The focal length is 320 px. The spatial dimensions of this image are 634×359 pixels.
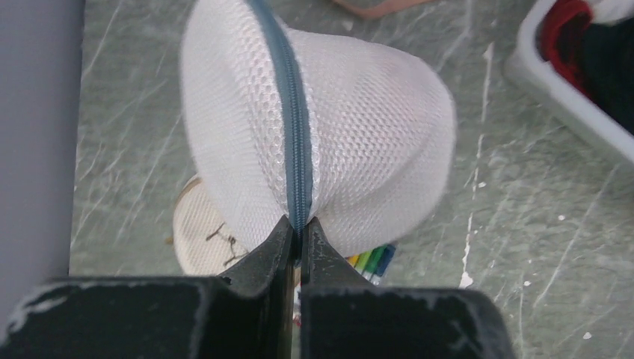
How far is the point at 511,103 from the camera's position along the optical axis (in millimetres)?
400

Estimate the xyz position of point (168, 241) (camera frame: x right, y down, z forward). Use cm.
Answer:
(-18.7, 7.6, 40.7)

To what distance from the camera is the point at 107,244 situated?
1.337ft

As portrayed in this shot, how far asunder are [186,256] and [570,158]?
1.598ft

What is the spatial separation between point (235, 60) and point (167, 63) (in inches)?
12.01

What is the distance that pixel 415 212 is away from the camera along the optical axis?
0.632 feet

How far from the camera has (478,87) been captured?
398 millimetres

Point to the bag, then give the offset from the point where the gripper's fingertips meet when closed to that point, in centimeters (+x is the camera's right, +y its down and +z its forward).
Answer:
(359,142), offset (2.5, -3.5, -0.5)

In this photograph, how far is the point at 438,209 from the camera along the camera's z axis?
0.41m

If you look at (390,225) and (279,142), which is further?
(390,225)

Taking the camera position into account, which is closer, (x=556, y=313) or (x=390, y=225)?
(x=390, y=225)

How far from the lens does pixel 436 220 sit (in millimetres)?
406

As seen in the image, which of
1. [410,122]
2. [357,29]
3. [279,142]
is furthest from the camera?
[357,29]

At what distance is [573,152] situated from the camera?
0.40 meters

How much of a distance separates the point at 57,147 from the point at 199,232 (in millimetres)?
215

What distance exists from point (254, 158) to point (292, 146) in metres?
0.02

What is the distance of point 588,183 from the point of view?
0.41 meters

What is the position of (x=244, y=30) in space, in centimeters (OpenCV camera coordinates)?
(-3.2, -6.8, 14.5)
